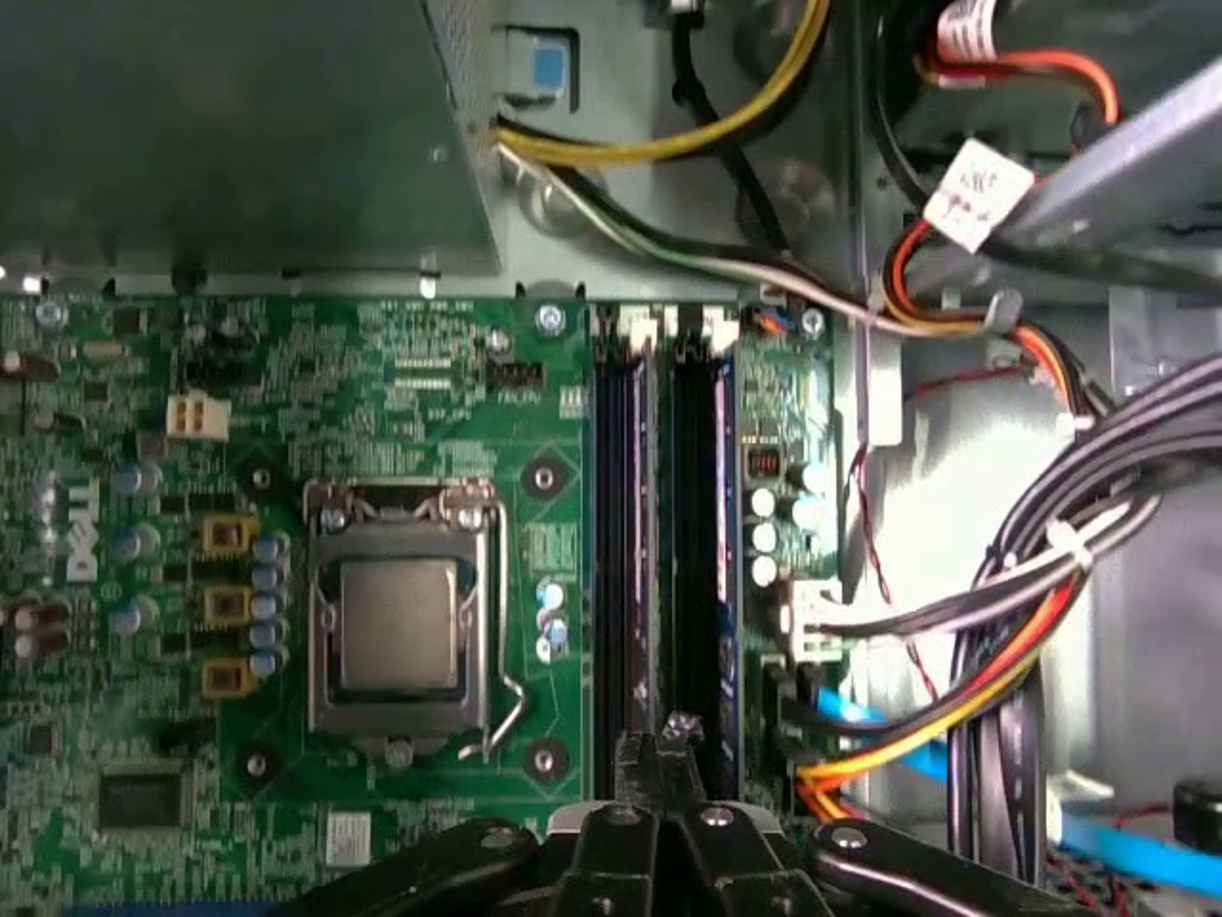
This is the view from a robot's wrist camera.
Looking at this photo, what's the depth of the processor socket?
Approx. 19.5 cm
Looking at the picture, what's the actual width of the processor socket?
Approx. 3.0 cm
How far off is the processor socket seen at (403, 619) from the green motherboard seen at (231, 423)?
Approx. 7.0 cm
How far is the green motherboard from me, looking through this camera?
Approx. 20.1 cm
